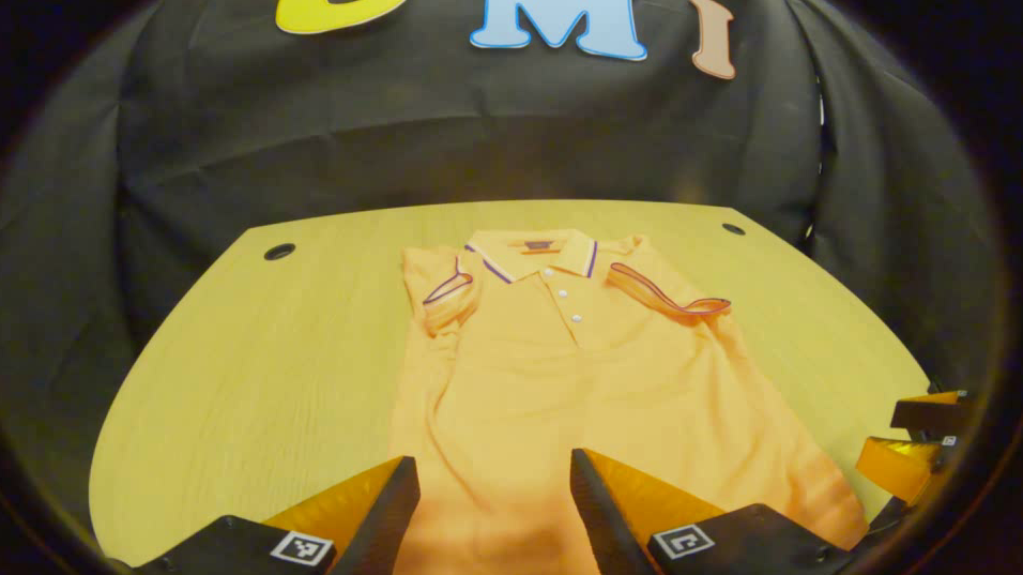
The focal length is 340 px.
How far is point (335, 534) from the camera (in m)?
0.072
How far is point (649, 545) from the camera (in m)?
0.064
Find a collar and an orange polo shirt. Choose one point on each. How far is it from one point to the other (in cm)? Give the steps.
Collar: pixel (502, 247), depth ≈ 46.1 cm
Orange polo shirt: pixel (573, 352), depth ≈ 30.4 cm
Offset in the image plane ≈ 15.1 cm
Depth offset = 46.1 - 30.4 = 15.7 cm
Distance = √(offset in the image plane² + depth offset²) = √(15.1² + 15.7²) = 21.8 cm
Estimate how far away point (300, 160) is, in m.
0.581
